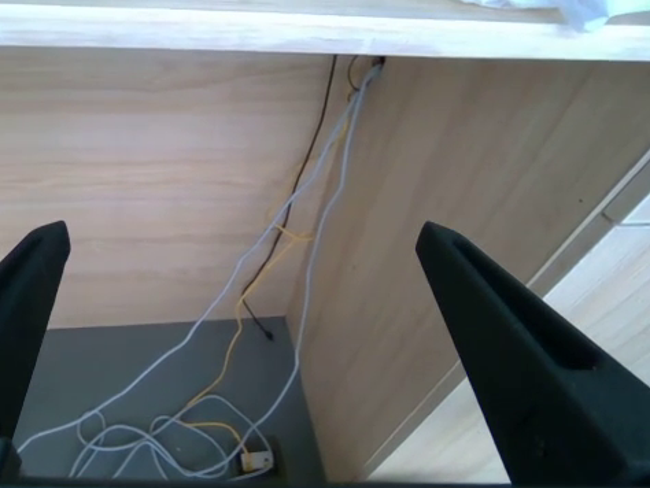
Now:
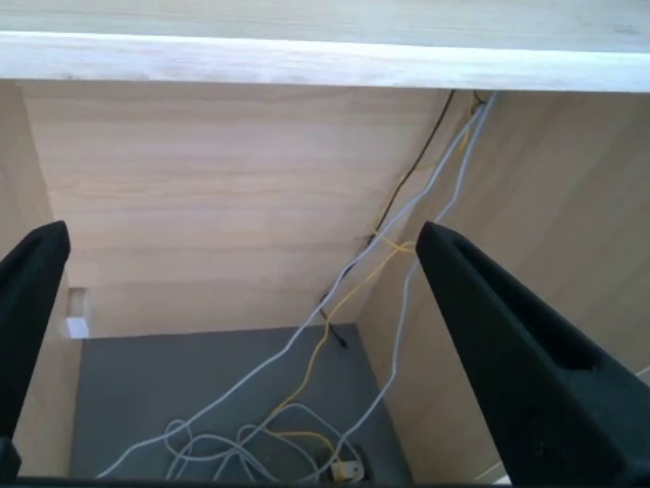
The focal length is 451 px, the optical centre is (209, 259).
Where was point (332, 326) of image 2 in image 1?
[257, 319]
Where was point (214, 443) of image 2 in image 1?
[126, 433]
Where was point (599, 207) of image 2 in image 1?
[437, 190]
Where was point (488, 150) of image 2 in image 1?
[365, 137]
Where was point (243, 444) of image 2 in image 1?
[154, 435]
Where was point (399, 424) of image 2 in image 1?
[314, 416]
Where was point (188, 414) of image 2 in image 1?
[104, 402]
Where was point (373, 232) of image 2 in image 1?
[283, 223]
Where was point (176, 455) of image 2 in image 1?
[85, 445]
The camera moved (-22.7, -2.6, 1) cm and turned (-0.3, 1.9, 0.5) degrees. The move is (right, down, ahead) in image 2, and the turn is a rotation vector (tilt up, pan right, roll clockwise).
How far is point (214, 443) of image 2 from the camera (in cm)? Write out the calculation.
Same point in image 1: (126, 433)
Lens distortion: small
With the camera's turn undone = (126, 433) rotated by (0.3, -1.9, -0.5) degrees = (112, 432)
Shift in x = 112 - 214 = -102 px
Pixels from centre = 112 - 209 = -97 px
Depth = (focal length * move right - pixels from centre * move ahead) / shift = (451 * (-22.7) - (-97) * 1) / (-102) = (-10237.7 - (-97)) / (-102) = -10140.7 / (-102) = 99.4 cm
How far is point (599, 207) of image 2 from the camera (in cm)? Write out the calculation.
Same point in image 1: (437, 190)
Lens distortion: too large to triangulate
Estimated depth ≈ 55.9 cm
